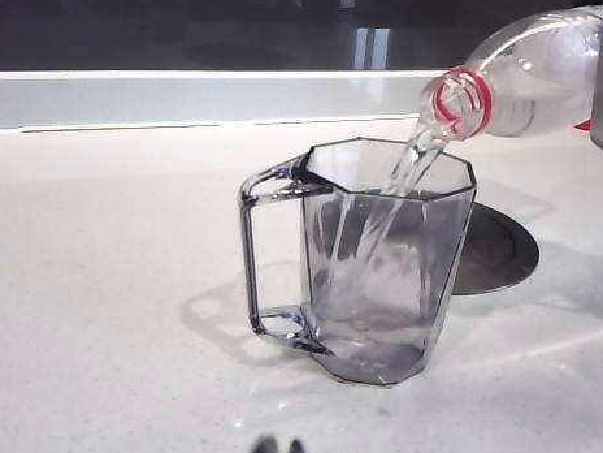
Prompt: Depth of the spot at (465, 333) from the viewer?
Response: ~32.8 centimetres.

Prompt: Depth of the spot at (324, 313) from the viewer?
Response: ~27.8 centimetres.

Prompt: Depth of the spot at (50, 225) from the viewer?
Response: ~42.5 centimetres.

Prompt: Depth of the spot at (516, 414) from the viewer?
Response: ~27.3 centimetres.

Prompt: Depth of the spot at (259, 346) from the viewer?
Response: ~31.1 centimetres.

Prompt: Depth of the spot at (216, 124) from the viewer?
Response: ~66.9 centimetres.

